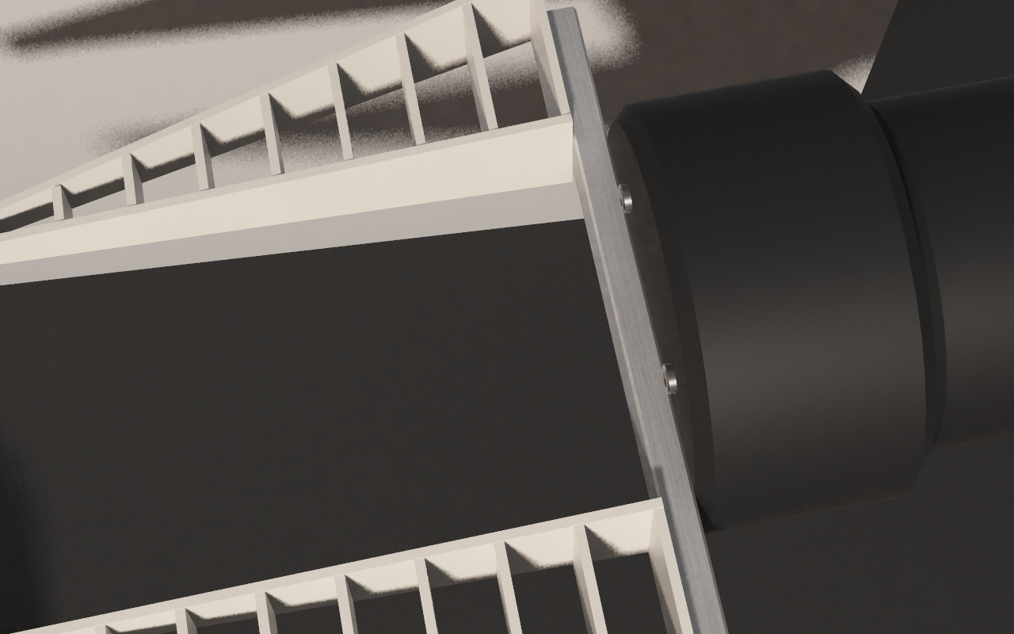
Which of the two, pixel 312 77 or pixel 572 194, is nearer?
pixel 312 77

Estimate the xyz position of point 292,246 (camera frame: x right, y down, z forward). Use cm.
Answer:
(-6.0, -2.0, 55.2)

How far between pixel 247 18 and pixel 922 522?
0.23 m

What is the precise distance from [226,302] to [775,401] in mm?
275

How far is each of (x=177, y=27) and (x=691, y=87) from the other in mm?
133

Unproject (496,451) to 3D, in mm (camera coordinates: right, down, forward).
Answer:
(-3, 37, 536)

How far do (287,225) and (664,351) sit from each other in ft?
0.77

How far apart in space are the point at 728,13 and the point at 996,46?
15.7 cm

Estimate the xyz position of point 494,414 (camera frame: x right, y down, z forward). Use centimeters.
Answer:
(-0.3, 2.7, 53.9)

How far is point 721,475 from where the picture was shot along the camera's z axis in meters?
0.31

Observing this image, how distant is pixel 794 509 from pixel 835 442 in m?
0.02

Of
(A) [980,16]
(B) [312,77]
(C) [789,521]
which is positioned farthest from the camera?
(A) [980,16]

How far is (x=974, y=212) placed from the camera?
12.18 inches

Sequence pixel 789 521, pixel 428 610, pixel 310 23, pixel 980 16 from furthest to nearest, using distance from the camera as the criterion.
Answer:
pixel 980 16, pixel 789 521, pixel 310 23, pixel 428 610

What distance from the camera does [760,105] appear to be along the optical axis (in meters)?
0.32

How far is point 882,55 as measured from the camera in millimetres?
577

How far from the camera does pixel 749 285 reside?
300mm

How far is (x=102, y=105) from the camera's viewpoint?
1.497 feet

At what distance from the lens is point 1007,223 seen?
309 millimetres

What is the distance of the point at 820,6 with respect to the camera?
45.5cm

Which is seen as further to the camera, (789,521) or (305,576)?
(789,521)

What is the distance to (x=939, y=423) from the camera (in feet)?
1.05

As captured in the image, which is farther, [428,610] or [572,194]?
[572,194]
